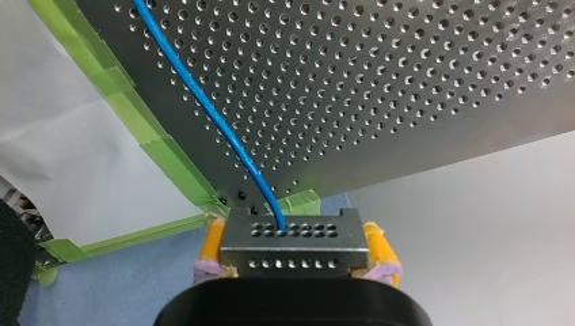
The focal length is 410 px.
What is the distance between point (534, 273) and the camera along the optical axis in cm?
67.6

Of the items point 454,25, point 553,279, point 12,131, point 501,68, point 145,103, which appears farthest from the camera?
point 553,279

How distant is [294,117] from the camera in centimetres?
42.4

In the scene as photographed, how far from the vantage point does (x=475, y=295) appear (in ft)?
2.393

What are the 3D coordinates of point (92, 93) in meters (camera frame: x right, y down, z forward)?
(-0.206, -0.085, 0.430)

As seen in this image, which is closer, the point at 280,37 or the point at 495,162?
the point at 280,37

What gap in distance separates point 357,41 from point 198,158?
22.5 cm

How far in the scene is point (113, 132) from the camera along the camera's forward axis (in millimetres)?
465

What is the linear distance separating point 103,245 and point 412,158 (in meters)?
0.479

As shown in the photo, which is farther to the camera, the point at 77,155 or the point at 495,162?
the point at 495,162

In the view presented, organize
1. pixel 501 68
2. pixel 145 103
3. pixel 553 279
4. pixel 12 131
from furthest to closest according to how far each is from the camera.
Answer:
pixel 553 279, pixel 12 131, pixel 145 103, pixel 501 68

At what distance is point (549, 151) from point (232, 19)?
38.5 cm

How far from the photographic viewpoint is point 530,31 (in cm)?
34.2

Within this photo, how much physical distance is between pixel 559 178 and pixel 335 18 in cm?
36.7

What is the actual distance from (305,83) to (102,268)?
1.750ft

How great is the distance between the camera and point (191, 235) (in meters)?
0.690

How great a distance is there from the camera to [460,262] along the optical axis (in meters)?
0.688

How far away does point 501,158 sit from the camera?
52.7 centimetres

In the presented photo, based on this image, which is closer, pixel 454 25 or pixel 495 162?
pixel 454 25

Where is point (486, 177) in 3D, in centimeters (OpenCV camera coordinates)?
(26.5, 0.4, 55.1)

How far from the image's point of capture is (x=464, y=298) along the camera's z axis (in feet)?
2.424

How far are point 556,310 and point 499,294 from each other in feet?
0.317

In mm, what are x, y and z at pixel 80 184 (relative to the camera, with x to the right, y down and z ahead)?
(-275, 13, 542)
